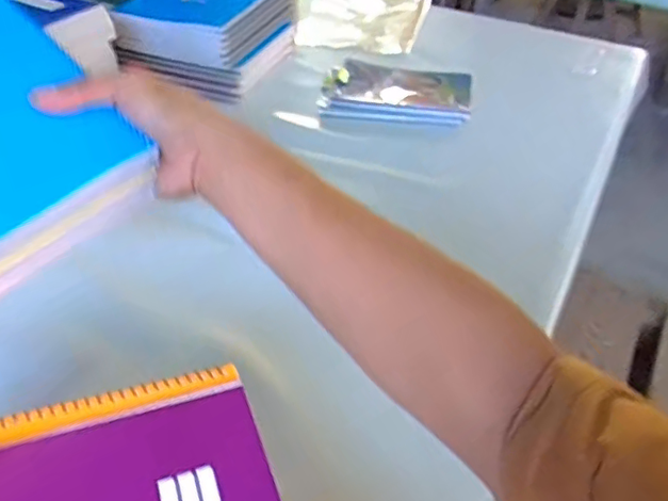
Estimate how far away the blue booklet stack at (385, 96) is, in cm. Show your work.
Opposite edges: (321, 88), (471, 101)
Real span: about 24.3 cm
Apparent span = sqrt((471 - 321)^2 + (101 - 88)^2) = 151 px
Focal length: about 610 px
Distance = focal length * real span / apparent span = 610 * 24.3 / 151 = 98.2 cm
